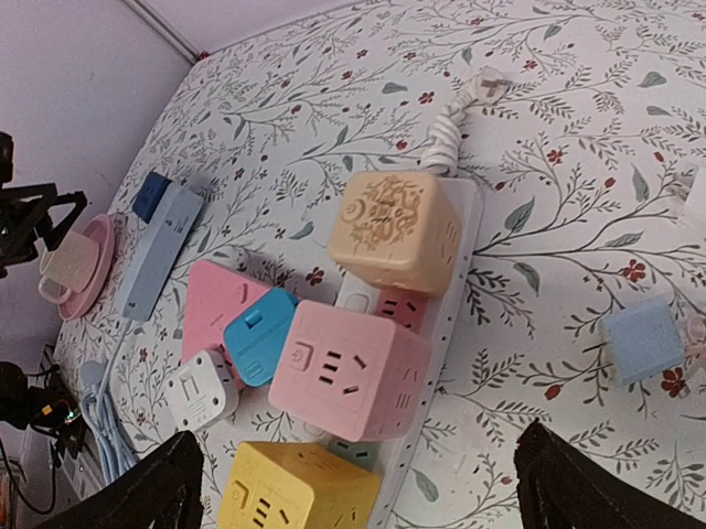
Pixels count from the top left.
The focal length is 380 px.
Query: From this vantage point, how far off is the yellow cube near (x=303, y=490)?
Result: about 0.148 m
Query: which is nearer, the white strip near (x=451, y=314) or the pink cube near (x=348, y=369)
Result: the pink cube
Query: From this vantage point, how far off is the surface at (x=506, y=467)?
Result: about 0.191 m
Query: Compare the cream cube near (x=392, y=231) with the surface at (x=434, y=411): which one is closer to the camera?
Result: the cream cube near (x=392, y=231)
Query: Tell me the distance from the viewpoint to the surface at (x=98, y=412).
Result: about 0.366 m
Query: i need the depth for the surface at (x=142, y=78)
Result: about 0.675 m
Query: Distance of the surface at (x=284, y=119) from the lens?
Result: about 0.434 m
